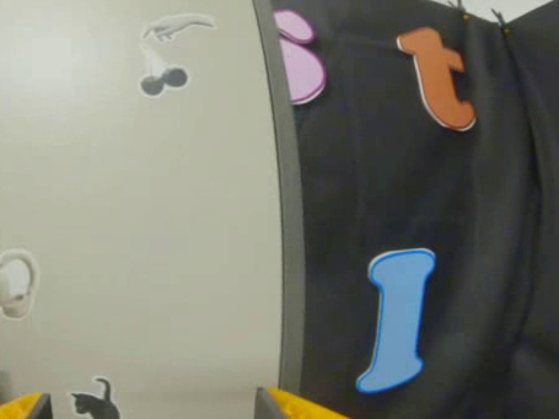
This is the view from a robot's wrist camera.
The picture puts point column 155, row 197 at a depth of 27 centimetres.
The picture puts point column 102, row 387 at a depth of 24 centimetres.
The picture puts point column 259, row 100 at a depth of 31 centimetres.
The picture puts point column 89, row 215 at a depth of 25 centimetres.
The picture puts point column 345, row 328 at a depth of 70 centimetres.
The picture puts point column 442, row 57 at a depth of 83 centimetres.
The distance from the camera to point column 52, row 1 comes out to 26 centimetres.
